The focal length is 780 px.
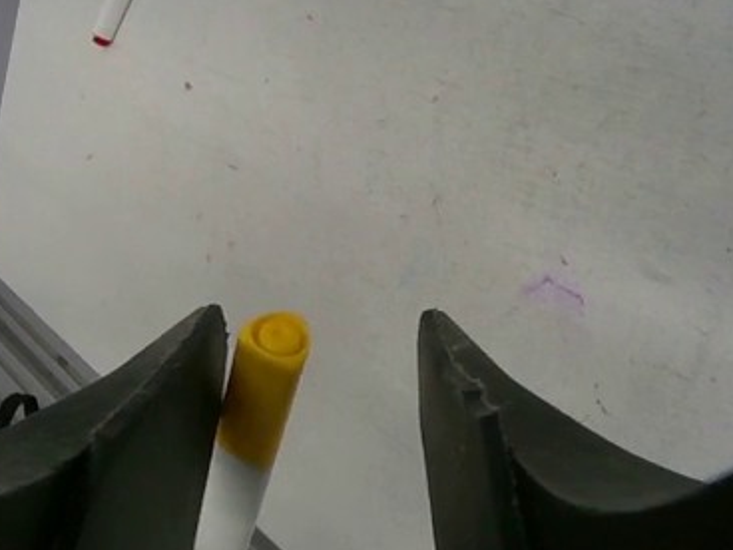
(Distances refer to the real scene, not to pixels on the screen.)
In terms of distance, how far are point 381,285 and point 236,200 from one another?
4.58 inches

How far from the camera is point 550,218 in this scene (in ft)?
1.017

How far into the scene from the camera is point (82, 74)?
1.800 feet

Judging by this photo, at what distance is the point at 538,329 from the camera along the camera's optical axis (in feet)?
1.031

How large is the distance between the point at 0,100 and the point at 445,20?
513 millimetres

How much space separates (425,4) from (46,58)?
0.363m

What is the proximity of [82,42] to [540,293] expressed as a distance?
400 millimetres

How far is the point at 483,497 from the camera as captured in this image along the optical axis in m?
0.086

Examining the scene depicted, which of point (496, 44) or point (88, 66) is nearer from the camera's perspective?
point (496, 44)

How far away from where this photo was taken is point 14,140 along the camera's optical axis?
621 millimetres

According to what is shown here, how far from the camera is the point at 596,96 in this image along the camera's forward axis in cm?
29.6

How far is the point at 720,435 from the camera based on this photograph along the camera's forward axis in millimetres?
269

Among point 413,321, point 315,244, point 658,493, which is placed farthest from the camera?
point 315,244

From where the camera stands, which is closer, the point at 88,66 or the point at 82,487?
the point at 82,487

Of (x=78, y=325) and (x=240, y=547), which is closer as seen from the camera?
(x=240, y=547)

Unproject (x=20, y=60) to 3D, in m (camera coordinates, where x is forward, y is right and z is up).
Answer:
(0.615, -0.279, 0.173)

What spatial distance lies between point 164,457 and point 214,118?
36.6 centimetres

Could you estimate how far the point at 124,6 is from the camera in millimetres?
511

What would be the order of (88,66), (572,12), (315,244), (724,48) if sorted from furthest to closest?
(88,66)
(315,244)
(572,12)
(724,48)

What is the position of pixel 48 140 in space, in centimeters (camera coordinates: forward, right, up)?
(58.3, -24.1, 10.2)

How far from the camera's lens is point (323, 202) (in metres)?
0.392

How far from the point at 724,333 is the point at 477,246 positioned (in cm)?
10.4

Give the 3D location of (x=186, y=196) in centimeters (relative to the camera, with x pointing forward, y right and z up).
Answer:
(46.9, -10.9, 4.8)
